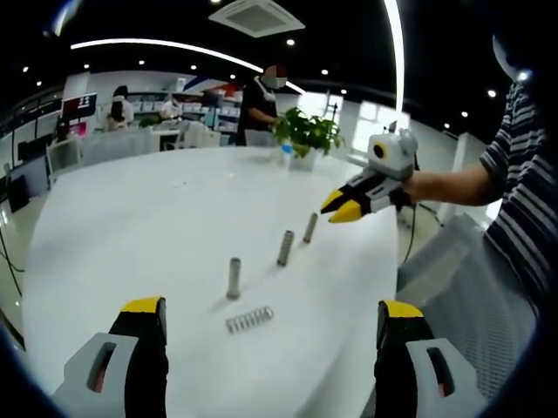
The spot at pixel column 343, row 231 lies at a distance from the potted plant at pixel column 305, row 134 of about 2.1 feet.
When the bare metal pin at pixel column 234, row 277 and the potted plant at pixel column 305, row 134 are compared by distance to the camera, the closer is the bare metal pin.
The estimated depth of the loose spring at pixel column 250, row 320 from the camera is 0.6 feet.
